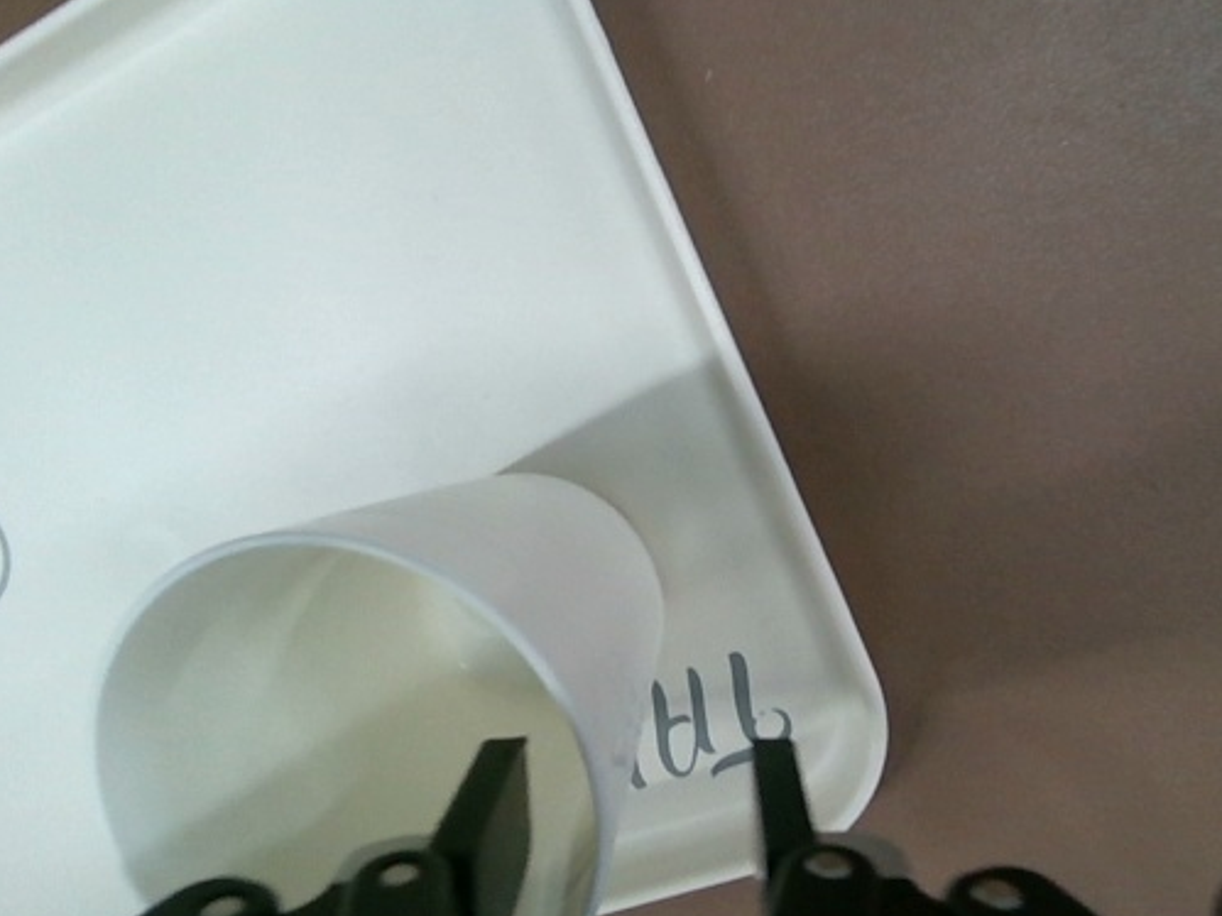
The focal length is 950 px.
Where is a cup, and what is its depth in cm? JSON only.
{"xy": [309, 682], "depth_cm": 16.7}
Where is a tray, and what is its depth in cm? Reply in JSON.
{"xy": [292, 231], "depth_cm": 20.2}
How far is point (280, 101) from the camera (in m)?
0.196
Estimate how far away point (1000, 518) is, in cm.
18.7
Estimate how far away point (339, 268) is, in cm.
20.1
